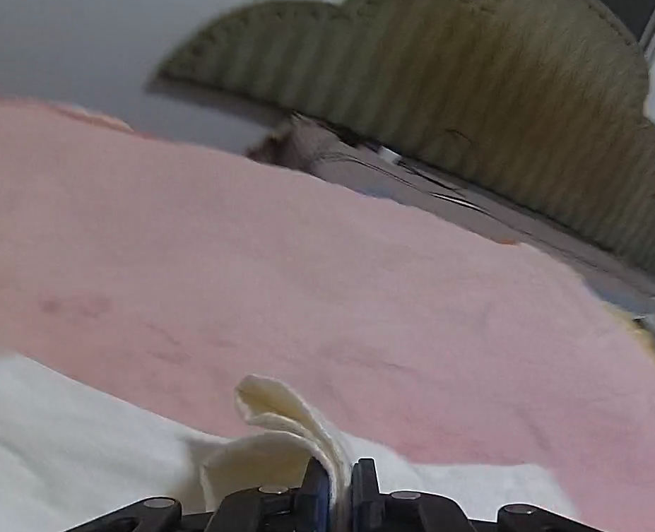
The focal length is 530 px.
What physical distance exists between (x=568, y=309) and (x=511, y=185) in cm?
95.7

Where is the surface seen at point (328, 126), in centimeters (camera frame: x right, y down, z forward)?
(0.2, -36.9, 135.9)

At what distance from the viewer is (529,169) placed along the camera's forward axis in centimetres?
153.9

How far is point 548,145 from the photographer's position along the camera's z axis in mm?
1514

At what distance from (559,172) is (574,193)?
4.21 inches

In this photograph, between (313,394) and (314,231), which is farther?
(314,231)

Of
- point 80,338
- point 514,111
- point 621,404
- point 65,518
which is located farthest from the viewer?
point 514,111

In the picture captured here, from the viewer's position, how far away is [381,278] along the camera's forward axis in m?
0.517

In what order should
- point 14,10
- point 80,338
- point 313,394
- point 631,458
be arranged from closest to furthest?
point 80,338 < point 313,394 < point 631,458 < point 14,10

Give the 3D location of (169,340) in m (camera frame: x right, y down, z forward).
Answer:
(-0.093, 0.042, 0.300)

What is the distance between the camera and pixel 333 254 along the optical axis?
513mm

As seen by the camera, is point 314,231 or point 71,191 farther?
point 314,231

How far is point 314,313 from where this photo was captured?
40.1 cm

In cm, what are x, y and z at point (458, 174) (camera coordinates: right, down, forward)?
(38.2, -27.8, 151.6)

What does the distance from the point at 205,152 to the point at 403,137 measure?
90.8 cm

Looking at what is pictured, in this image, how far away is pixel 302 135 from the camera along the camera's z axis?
1.252m

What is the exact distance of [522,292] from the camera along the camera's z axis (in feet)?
2.154

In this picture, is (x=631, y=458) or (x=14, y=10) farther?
(x=14, y=10)

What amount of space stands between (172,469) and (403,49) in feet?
4.408

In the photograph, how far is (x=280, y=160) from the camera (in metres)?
1.252

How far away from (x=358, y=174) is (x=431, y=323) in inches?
26.36

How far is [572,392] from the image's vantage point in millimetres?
467

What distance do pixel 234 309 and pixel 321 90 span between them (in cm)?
111.0
